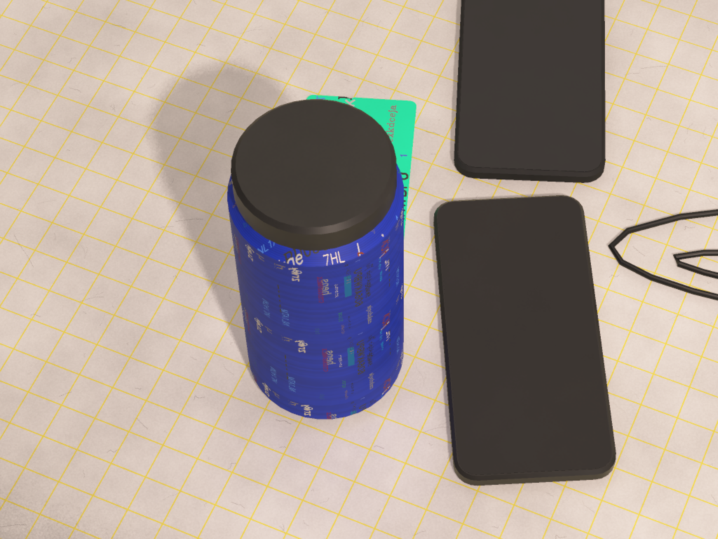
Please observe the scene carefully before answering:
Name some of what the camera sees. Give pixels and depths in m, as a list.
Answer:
- jar [319, 256]: 0.741 m

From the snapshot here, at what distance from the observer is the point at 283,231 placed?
2.397 ft

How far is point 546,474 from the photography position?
2.721 ft

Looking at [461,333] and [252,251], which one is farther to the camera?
[461,333]

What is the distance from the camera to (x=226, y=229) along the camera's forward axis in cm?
90.9

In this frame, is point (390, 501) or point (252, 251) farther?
point (390, 501)

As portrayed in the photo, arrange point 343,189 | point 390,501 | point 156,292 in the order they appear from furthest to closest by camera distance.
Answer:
point 156,292, point 390,501, point 343,189

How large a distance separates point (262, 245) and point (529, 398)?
165mm

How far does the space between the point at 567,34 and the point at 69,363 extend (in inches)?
11.60

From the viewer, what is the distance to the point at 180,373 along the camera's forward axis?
86.8cm

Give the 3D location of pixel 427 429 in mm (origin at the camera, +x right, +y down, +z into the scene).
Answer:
(30, 70, 850)

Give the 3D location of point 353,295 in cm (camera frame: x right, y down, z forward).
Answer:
(-0.2, 1.0, 76.5)

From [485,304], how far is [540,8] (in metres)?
0.175

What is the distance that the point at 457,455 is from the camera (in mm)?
834

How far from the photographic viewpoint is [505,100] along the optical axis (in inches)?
36.84

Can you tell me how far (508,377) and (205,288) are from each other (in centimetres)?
14.7

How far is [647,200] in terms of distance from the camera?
0.913 metres

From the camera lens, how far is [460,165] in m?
0.917
